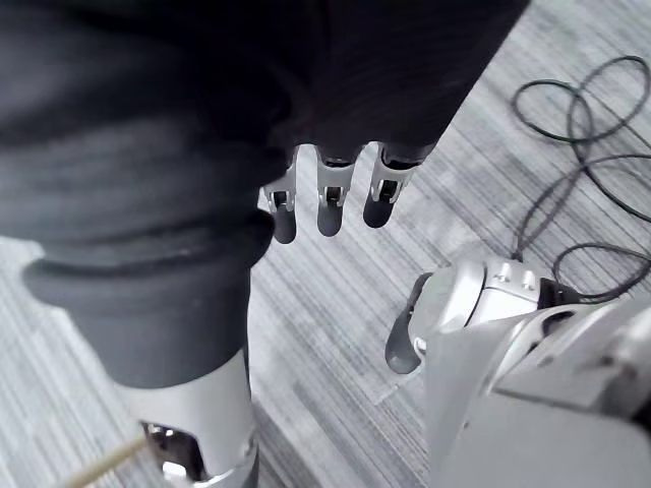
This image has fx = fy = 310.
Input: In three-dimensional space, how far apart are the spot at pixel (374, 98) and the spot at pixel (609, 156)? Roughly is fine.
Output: Roughly 66 cm
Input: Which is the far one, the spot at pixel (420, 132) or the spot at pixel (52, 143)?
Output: The spot at pixel (420, 132)
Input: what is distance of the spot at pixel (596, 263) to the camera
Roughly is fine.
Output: Roughly 50 cm
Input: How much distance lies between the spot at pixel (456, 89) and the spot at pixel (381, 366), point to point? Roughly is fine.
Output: Roughly 57 cm
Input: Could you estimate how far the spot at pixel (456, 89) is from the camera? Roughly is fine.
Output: Roughly 8 cm
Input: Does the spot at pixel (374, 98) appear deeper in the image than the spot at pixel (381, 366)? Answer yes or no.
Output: No
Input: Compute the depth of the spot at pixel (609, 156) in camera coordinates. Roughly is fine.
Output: Roughly 50 cm
